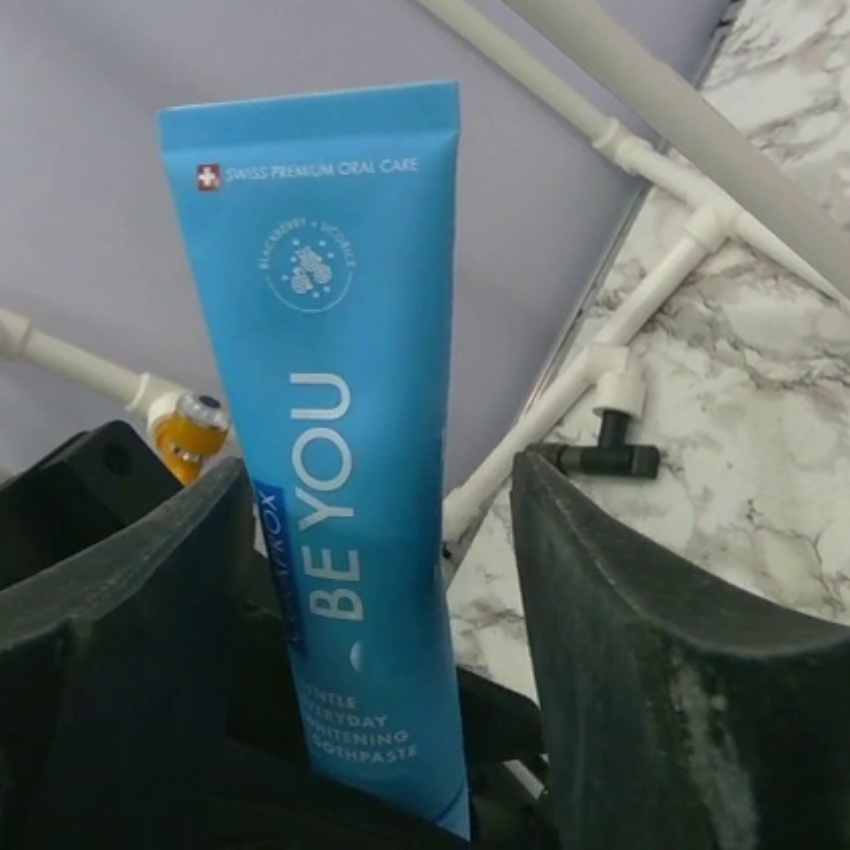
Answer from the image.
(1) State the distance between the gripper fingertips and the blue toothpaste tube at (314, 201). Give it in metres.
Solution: around 0.063 metres
